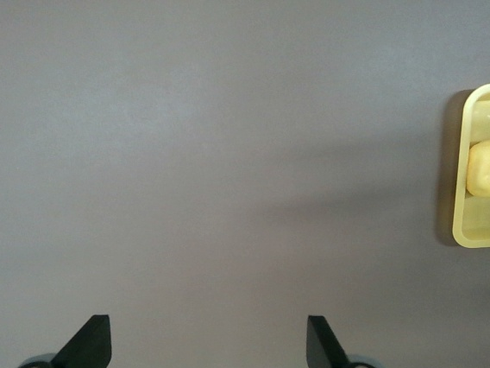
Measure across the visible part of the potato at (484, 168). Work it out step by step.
Actual span ≈ 8.7 cm
Opposite edges: (484, 141), (484, 197)
Span in the image = 197 - 141 = 56 px
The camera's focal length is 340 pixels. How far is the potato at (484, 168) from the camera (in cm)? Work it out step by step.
Distance = focal length · actual span / span in the image = 340 · 8.7 / 56 = 52.8 cm
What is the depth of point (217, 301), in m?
0.62
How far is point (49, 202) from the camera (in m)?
0.59
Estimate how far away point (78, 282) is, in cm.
61.9
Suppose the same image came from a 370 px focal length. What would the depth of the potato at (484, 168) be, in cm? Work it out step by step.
Distance = focal length · actual span / span in the image = 370 · 8.7 / 56 = 57.5 cm
